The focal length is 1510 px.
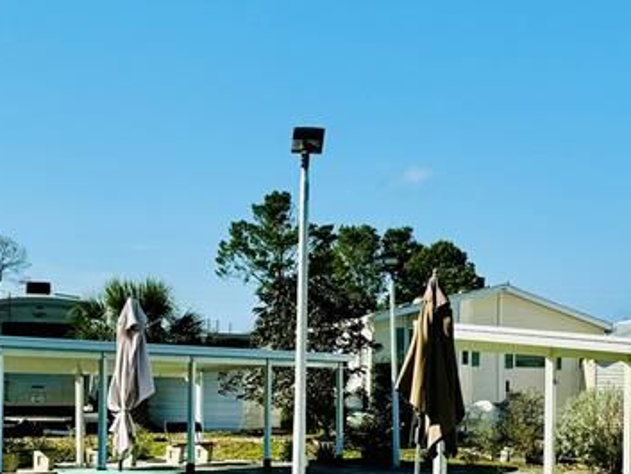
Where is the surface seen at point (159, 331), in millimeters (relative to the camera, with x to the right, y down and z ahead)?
(-5202, 3223, 53125)

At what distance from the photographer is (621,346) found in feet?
58.3

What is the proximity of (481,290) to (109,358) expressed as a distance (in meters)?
15.4

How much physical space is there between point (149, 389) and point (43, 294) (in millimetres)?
33692

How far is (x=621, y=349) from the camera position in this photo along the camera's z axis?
58.6 ft

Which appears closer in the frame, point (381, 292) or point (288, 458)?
point (288, 458)

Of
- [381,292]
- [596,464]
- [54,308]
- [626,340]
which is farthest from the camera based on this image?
[381,292]

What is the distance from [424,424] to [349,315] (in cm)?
2816

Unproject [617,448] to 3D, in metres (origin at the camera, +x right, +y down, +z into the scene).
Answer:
(7.34, 5.17, 36.45)

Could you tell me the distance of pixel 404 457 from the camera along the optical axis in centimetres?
3815

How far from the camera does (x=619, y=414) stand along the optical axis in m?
36.5

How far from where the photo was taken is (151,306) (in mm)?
53284

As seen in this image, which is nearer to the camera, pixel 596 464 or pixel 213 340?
pixel 596 464

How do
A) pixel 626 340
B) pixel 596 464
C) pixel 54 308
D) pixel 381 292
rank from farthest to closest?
pixel 381 292
pixel 54 308
pixel 596 464
pixel 626 340

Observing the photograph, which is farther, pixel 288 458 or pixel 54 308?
pixel 54 308

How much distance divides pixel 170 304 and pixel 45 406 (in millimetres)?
6686

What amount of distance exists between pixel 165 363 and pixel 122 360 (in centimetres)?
1681

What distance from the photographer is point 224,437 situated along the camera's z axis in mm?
47938

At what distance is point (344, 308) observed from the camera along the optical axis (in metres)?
44.1

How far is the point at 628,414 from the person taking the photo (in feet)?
72.7

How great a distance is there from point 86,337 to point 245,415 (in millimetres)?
5901

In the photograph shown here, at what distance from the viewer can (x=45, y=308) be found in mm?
52790

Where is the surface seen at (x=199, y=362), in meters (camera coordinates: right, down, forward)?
(-2.55, 2.80, 34.78)
